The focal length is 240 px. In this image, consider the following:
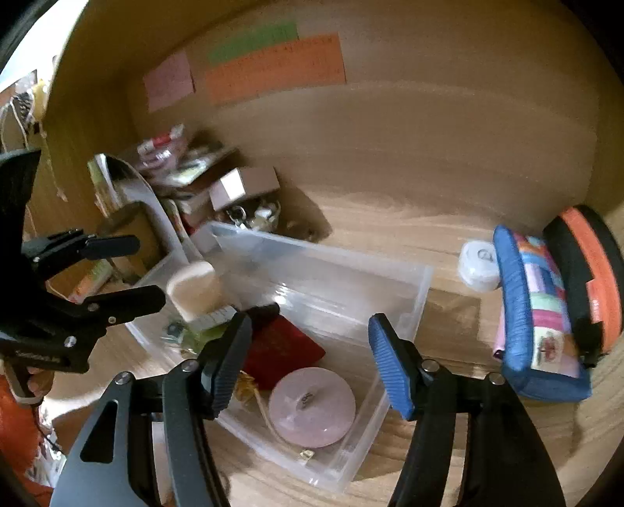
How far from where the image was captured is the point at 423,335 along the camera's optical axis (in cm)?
20.6

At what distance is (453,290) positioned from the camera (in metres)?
0.239

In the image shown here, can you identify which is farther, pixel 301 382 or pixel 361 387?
pixel 361 387

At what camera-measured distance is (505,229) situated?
0.208 m

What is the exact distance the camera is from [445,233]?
0.885 ft

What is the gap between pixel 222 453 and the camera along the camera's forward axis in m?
0.142

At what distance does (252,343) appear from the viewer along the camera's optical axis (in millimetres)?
212

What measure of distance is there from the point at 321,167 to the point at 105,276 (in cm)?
43.3

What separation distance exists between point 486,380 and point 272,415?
132mm

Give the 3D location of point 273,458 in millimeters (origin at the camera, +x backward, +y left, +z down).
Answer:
(-140, 27, 156)

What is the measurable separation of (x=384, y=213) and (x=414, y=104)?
0.144 m

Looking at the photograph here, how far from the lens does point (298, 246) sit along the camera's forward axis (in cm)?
22.0

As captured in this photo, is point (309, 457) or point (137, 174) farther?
point (137, 174)

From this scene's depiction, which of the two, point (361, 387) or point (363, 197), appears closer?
point (361, 387)

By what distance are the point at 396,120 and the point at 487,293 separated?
8.74 inches

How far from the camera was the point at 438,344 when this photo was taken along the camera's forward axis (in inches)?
7.69

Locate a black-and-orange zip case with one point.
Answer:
(589, 281)

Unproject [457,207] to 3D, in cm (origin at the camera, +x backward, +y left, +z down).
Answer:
(-24.3, -17.7, -6.2)
